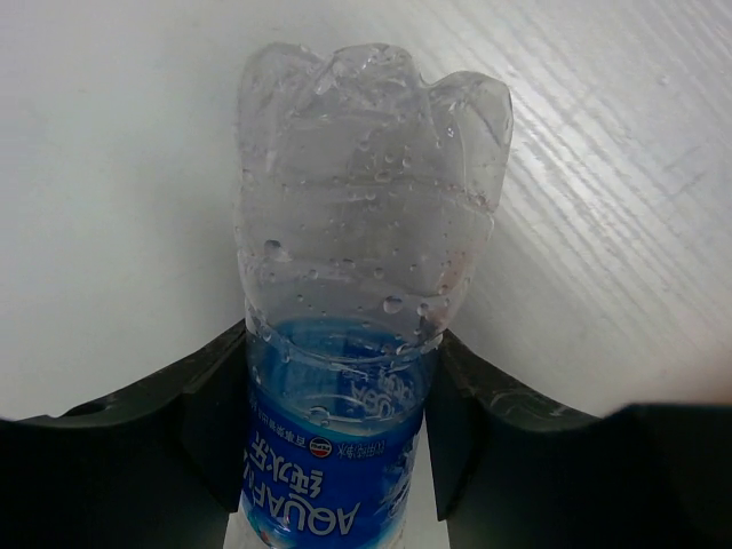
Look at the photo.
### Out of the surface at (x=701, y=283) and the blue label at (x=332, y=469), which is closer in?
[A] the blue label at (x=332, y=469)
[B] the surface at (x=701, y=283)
A

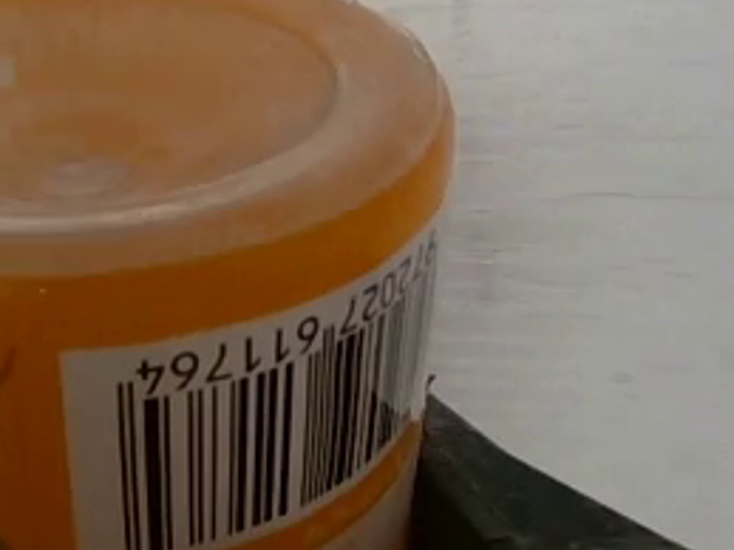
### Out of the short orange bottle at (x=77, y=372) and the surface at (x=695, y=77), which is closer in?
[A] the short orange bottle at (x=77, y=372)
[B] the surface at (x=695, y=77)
A

